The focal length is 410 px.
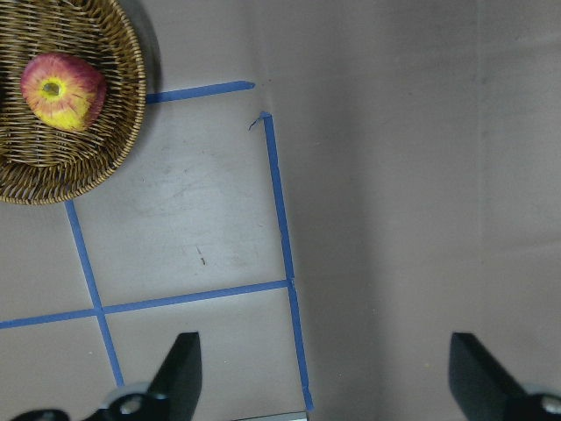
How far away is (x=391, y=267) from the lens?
19.93 inches

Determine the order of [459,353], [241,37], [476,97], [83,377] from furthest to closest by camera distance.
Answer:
[83,377], [476,97], [241,37], [459,353]

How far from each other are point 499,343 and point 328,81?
1.351 ft

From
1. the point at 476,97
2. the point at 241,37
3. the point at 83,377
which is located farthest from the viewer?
the point at 83,377

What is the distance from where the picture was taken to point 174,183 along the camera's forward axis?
0.465 meters

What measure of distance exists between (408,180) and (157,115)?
29.6 centimetres

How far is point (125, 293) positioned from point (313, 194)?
260 mm

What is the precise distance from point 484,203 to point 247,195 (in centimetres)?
28.5

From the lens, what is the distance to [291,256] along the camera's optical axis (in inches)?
19.53

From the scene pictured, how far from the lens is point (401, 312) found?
1.716 feet

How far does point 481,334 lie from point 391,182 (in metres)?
0.247

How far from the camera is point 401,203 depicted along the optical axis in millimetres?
485

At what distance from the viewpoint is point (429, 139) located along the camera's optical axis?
46.7 centimetres

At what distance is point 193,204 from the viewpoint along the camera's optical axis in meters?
0.473

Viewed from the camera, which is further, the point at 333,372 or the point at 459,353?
the point at 333,372

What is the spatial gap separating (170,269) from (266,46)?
0.281 m

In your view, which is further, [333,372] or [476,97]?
[333,372]

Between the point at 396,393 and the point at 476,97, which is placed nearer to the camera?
the point at 476,97

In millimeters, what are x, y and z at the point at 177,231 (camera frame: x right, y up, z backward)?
(-127, -25, -481)

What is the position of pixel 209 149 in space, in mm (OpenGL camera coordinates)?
(-85, 68, -457)

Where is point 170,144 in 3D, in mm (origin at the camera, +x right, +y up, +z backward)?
(-127, 73, -453)

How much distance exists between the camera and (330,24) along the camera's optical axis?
16.93 inches

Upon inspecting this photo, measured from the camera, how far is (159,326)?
51.2 centimetres
